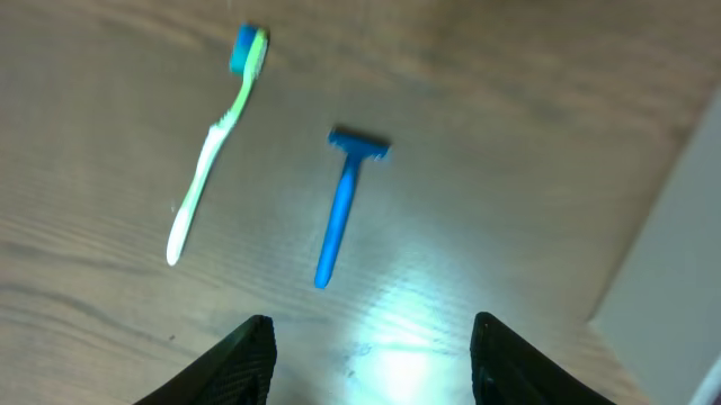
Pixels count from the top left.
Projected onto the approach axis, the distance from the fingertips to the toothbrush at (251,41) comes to 18 centimeters.
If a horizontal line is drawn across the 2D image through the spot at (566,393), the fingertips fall above it.
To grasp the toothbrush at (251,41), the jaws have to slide left.
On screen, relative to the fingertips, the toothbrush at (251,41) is higher.
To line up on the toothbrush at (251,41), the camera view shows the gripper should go up.
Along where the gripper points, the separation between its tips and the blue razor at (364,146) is 16 centimeters.
